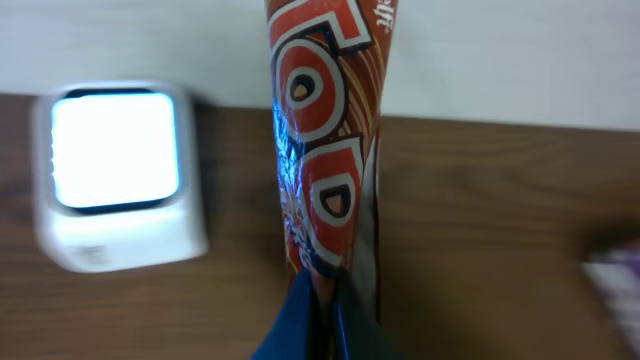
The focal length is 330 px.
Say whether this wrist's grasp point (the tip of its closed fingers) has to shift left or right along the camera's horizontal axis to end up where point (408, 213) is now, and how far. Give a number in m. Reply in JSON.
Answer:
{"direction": "right", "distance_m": 0.092}

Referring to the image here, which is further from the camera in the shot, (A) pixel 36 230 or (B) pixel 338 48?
(A) pixel 36 230

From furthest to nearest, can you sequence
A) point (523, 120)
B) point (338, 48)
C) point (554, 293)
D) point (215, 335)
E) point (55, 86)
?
1. point (523, 120)
2. point (554, 293)
3. point (55, 86)
4. point (215, 335)
5. point (338, 48)

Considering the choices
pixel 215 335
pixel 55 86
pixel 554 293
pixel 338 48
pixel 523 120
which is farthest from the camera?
pixel 523 120

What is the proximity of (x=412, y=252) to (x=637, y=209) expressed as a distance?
0.313 m

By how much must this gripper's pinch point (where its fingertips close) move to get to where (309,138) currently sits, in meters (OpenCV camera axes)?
(-0.002, -0.045, -0.011)

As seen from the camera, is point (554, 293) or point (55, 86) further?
point (554, 293)

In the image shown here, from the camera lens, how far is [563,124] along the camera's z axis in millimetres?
428

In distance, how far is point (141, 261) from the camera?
0.781ft

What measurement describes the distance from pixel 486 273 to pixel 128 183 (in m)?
0.318

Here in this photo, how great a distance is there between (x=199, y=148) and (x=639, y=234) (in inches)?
19.70

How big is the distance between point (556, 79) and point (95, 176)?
436 millimetres

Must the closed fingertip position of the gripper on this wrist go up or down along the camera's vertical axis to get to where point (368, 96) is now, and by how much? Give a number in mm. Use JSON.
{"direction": "up", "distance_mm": 56}

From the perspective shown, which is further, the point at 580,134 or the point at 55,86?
the point at 580,134

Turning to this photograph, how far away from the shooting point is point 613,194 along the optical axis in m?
0.396

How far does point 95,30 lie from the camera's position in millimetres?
241

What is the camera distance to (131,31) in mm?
245

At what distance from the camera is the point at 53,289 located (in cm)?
23.8

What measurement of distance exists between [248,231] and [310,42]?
0.227 metres

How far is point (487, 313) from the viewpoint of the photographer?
0.294 metres

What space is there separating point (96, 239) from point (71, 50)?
16.0 cm

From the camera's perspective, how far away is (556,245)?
344mm

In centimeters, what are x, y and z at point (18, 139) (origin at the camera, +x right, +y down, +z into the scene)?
(-26.3, -3.4, 28.3)

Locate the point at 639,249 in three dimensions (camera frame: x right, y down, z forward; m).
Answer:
(0.300, 0.066, 0.300)

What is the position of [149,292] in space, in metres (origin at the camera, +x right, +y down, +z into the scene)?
(-0.130, 0.088, 0.249)

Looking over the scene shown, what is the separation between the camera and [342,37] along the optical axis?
8.3 cm

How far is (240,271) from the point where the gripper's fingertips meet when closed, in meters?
0.191
